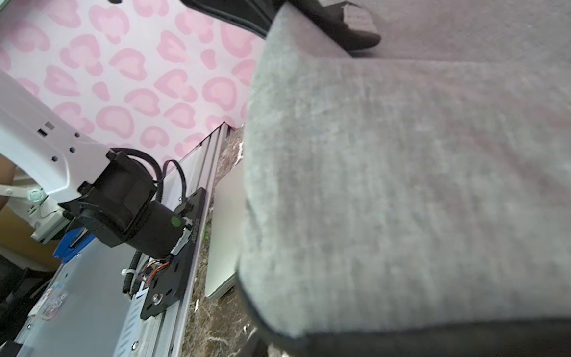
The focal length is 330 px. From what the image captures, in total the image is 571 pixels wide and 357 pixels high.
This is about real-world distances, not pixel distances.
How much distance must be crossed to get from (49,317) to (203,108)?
18.80 inches

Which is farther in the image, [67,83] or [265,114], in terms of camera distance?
[67,83]

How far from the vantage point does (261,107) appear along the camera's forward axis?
3.06 inches

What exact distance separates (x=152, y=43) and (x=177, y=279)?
1.465ft

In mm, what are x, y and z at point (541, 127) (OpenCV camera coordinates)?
(46, -9, 52)

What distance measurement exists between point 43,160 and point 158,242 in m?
0.16

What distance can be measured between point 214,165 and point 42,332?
0.43 m

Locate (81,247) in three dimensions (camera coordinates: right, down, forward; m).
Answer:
(-0.487, 0.155, 0.915)

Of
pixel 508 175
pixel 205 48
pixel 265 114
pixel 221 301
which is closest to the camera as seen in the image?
pixel 508 175

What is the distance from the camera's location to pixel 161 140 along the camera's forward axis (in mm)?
793

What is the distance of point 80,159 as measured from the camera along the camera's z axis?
0.42 metres

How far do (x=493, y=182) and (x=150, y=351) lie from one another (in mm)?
444

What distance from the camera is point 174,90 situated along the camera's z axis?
0.73m

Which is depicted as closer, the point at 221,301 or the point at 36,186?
the point at 221,301

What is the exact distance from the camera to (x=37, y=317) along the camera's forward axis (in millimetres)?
795

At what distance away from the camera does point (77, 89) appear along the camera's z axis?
0.73 m

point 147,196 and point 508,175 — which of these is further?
point 147,196

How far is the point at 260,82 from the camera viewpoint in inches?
3.43

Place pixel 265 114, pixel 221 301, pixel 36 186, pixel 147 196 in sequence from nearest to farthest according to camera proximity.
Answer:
pixel 265 114
pixel 221 301
pixel 36 186
pixel 147 196

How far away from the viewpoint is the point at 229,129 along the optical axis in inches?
30.44

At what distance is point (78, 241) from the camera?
923mm

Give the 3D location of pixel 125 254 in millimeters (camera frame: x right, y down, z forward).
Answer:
(-280, 126, 661)

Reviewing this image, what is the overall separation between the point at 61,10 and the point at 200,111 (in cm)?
27.6
